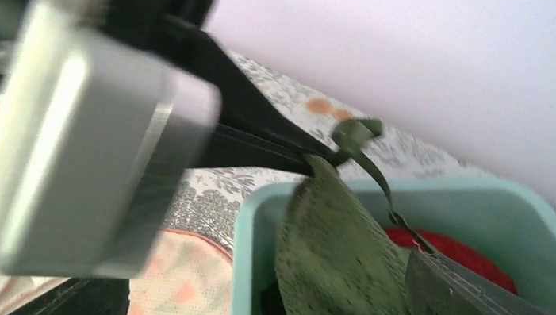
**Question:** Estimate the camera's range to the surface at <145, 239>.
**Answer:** I'd say 59 millimetres.

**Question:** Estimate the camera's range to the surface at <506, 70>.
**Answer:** I'd say 370 millimetres.

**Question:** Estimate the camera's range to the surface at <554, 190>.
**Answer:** I'd say 415 millimetres.

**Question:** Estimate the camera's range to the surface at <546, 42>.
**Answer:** I'd say 333 millimetres.

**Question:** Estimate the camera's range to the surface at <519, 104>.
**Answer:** I'd say 382 millimetres.

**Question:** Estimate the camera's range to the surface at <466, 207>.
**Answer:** I'd say 253 millimetres.

